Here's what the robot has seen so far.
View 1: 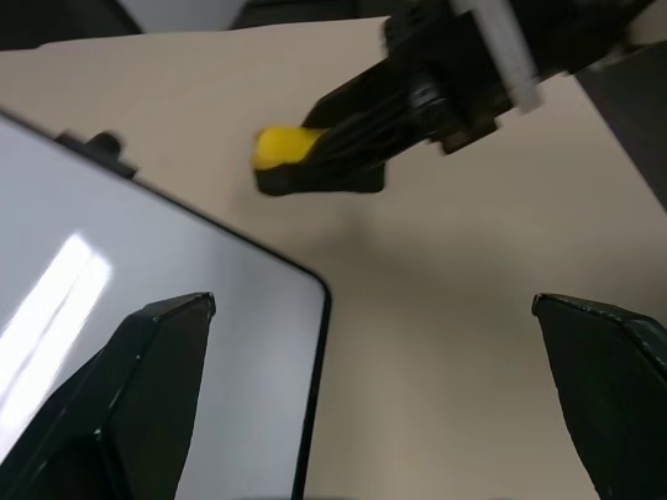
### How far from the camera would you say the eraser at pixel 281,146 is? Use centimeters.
23.5 cm

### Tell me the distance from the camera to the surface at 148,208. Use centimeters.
21.8 cm

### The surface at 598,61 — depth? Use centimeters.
18.6 cm

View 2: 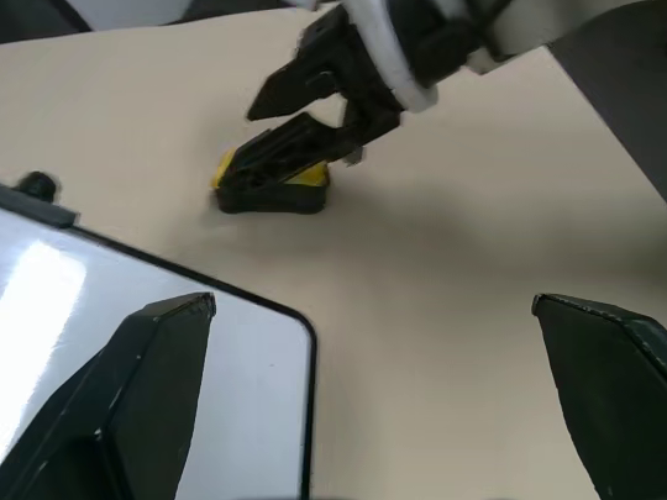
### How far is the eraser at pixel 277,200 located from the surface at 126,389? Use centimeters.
23.0 cm

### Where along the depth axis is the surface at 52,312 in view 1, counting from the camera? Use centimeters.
16.7 cm

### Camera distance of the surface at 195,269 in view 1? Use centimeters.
21.0 cm

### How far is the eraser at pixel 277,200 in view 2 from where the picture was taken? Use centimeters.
28.8 cm

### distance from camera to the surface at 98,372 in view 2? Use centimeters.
6.6 cm

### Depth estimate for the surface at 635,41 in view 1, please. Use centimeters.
17.7 cm

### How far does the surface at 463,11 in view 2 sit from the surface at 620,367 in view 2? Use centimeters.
17.5 cm

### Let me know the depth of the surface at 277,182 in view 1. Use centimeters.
24.0 cm

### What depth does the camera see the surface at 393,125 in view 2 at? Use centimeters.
24.7 cm

